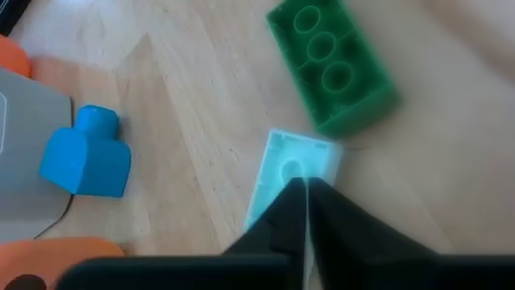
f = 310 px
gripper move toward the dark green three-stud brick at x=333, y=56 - right 1 centimeter, up 4 centimeters, forward 3 centimeters
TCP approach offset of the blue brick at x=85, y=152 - 8 centimeters
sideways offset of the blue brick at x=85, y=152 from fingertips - left 13 centimeters
